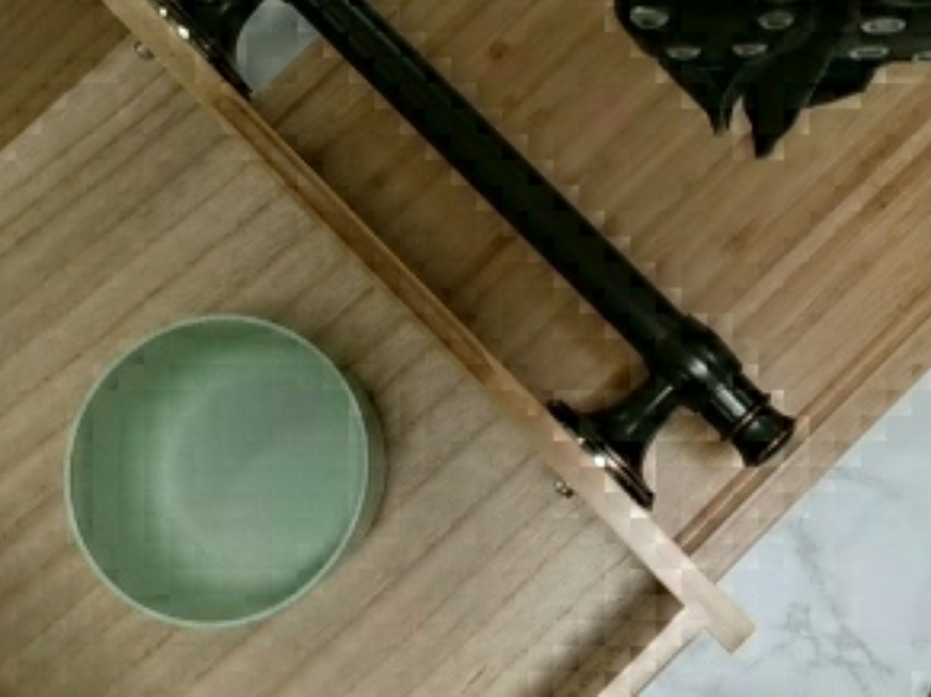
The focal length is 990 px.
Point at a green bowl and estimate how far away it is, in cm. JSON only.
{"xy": [222, 468], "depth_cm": 40.4}
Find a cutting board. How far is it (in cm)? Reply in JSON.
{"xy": [852, 203], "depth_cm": 43.5}
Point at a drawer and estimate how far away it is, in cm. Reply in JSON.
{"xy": [55, 250], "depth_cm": 42.8}
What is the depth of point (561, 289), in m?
0.43
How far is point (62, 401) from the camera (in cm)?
41.8
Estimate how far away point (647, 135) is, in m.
0.44
